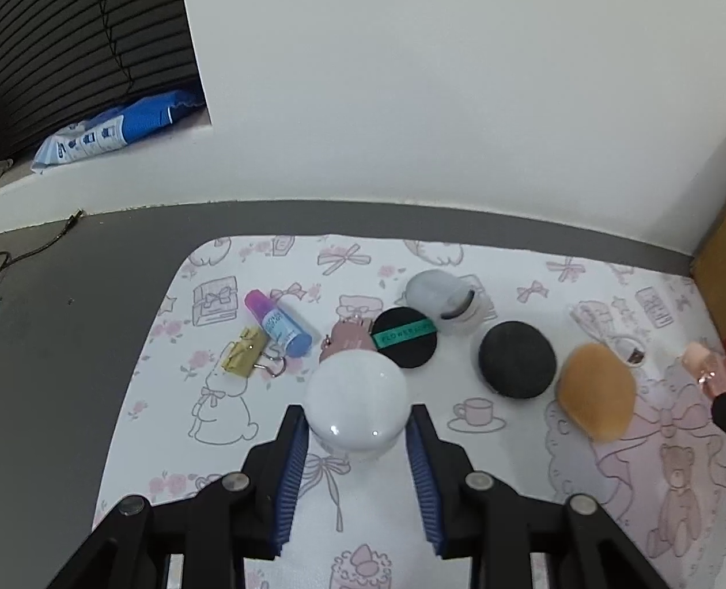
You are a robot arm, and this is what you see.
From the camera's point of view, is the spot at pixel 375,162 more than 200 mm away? yep
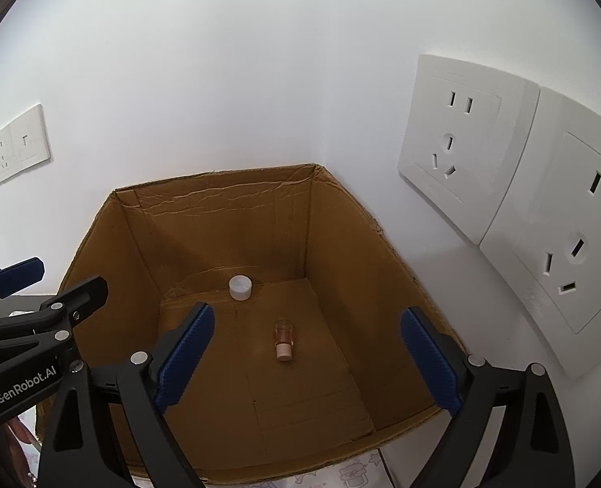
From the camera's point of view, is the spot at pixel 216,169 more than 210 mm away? yep
